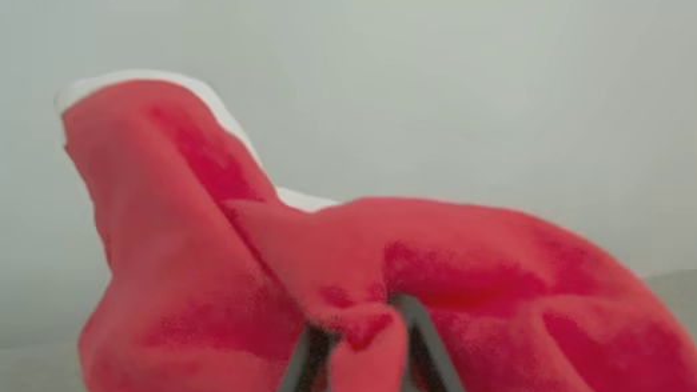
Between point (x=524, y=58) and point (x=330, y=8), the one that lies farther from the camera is point (x=524, y=58).
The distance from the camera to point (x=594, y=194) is 73.6cm.
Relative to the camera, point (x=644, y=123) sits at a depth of 69.7cm.
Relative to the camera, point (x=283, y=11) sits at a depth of 47.8cm.
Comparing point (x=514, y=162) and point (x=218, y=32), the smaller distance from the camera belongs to point (x=218, y=32).
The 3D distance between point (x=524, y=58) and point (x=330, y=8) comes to 19.4cm.
